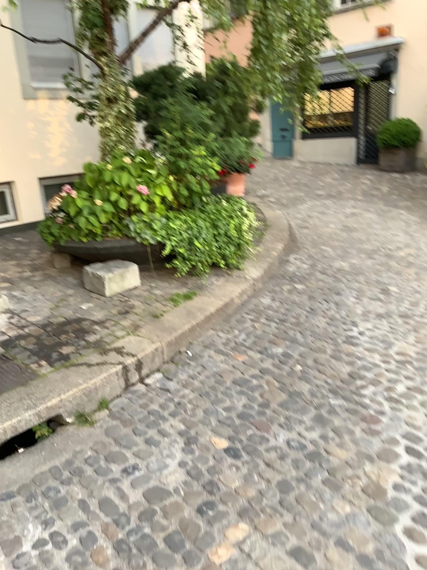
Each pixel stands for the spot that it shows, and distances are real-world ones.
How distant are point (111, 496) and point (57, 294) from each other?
2.47 metres

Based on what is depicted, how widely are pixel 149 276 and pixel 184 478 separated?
259 cm

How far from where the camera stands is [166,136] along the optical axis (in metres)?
4.31

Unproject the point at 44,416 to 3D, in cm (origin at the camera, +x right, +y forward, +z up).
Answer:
(-93, 259, -73)

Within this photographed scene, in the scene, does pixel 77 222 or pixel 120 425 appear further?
pixel 77 222

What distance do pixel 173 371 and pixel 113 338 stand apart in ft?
1.74

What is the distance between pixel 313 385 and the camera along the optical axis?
9.32 ft

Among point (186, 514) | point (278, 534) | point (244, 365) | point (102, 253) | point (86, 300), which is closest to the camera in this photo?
point (278, 534)

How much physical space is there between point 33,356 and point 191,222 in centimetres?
185

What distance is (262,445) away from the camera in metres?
2.34

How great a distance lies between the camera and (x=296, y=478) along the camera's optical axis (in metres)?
2.10

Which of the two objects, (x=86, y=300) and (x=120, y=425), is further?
(x=86, y=300)

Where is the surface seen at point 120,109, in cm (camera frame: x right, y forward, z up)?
(-97, 487, 178)

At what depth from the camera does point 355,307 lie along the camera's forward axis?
3.95 metres

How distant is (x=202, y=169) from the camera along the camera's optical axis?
4273 mm

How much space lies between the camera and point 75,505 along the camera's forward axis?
2.05 metres

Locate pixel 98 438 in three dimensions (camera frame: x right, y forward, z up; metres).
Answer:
(-0.62, 2.52, -0.82)

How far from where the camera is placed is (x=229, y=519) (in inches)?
74.9

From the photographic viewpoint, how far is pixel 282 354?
326 cm

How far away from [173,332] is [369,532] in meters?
2.00

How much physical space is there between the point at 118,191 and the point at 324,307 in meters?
2.07

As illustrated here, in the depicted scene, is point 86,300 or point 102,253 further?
point 102,253

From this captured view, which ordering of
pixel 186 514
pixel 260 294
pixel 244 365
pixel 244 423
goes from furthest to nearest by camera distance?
pixel 260 294 > pixel 244 365 > pixel 244 423 > pixel 186 514
